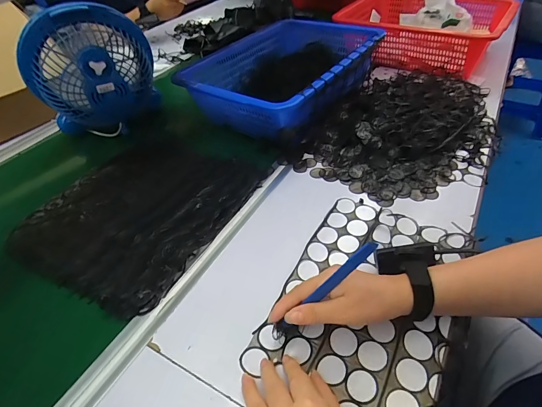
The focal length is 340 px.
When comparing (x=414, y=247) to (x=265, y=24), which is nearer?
(x=414, y=247)

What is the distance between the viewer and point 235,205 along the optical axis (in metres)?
0.551

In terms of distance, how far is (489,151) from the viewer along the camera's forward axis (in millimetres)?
583

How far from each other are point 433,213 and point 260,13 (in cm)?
82.2

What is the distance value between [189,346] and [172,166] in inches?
13.99

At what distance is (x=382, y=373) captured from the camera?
0.360 metres

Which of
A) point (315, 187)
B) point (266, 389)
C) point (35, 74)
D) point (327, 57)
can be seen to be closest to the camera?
point (266, 389)

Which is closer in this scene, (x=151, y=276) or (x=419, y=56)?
(x=151, y=276)

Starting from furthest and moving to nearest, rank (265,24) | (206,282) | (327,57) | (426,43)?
(265,24) > (327,57) > (426,43) > (206,282)

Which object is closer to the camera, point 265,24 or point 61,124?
point 61,124

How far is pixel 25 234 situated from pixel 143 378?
1.030 ft

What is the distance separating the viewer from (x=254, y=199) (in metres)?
0.561

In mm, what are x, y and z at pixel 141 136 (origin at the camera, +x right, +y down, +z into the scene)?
(-271, -142, 741)

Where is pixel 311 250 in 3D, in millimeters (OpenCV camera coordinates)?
(58, 65, 479)

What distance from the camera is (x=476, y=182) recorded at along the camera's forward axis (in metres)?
0.531

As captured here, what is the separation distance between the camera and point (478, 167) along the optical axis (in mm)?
552

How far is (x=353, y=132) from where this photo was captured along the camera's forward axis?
0.623 m

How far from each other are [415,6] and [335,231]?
82.1 cm

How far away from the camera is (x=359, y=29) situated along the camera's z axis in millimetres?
741

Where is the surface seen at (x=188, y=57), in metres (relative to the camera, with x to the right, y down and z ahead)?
(-0.242, -0.430, 1.010)

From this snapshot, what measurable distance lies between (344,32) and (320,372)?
69.7 centimetres

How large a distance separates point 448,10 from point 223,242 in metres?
0.783

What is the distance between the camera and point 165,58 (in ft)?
3.295
